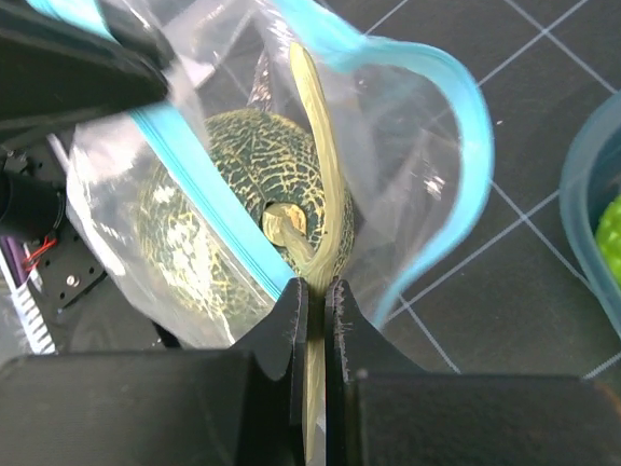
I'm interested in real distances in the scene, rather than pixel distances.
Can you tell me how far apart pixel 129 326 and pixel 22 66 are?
33.6 centimetres

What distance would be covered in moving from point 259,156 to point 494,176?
223 millimetres

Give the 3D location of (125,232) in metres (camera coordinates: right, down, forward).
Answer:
(-0.072, 0.000, 0.167)

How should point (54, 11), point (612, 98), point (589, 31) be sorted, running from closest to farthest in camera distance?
point (54, 11), point (612, 98), point (589, 31)

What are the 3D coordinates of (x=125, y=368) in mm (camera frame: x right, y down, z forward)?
(-15, 11, 34)

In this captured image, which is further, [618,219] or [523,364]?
[618,219]

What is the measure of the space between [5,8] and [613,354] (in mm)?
345

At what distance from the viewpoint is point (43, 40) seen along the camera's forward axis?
91 millimetres

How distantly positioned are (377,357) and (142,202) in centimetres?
12.1

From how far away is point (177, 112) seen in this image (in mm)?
112

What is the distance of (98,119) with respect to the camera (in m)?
0.11

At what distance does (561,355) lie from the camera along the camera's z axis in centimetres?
28.0

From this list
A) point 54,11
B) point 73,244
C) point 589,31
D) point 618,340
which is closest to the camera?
point 54,11

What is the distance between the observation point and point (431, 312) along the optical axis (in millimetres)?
312

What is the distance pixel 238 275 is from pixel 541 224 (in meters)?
0.24

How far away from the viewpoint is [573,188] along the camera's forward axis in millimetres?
228

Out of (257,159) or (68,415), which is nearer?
(68,415)

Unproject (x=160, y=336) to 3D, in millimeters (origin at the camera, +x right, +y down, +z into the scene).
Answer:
(-133, 91, 378)

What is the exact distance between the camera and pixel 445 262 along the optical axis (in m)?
0.31

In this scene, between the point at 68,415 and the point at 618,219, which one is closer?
the point at 68,415

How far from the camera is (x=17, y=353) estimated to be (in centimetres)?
43.3

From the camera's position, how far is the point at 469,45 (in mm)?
338

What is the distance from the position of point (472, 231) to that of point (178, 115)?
0.26m
